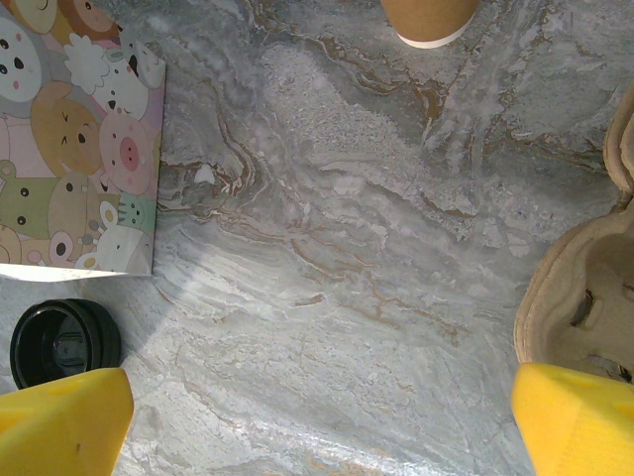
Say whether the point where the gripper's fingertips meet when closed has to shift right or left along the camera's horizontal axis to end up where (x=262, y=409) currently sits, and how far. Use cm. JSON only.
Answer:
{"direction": "left", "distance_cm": 4.4}

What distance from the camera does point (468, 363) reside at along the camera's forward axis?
0.251m

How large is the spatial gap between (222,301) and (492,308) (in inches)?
8.06

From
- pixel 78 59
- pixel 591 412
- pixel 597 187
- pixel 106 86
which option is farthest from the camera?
pixel 106 86

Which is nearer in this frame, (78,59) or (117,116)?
(78,59)

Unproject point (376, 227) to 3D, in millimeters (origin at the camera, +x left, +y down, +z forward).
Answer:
(-43, -8, 285)

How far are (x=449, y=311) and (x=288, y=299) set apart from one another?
0.387ft

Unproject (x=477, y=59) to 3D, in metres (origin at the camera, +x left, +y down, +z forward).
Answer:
(-0.115, -0.129, 0.277)

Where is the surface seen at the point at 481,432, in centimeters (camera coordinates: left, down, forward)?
(-10.3, 12.3, 24.2)

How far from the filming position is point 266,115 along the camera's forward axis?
331 mm

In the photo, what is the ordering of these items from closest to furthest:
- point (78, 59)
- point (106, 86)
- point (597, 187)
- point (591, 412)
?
point (591, 412) < point (597, 187) < point (78, 59) < point (106, 86)

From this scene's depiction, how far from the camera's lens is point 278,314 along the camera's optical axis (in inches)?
11.84

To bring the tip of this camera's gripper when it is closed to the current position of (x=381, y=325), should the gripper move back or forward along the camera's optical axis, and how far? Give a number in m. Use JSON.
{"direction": "forward", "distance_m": 0.180}

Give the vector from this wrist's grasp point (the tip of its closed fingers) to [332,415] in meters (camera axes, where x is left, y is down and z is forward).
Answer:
(-0.009, 0.091, 0.182)

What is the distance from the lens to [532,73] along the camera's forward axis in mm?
263

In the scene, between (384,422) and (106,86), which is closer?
(384,422)

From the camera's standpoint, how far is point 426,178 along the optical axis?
277 mm

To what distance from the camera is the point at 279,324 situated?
0.299 m

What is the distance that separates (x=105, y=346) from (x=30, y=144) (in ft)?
0.551

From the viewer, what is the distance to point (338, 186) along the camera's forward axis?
0.299 m

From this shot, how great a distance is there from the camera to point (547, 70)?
260 millimetres

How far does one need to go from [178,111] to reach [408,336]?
28.8 cm

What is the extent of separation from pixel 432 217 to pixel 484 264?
0.047 meters

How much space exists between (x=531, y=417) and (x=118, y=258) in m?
0.310

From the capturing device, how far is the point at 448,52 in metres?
0.285

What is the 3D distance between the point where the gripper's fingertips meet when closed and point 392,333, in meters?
0.186

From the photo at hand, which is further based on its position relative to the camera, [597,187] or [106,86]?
[106,86]
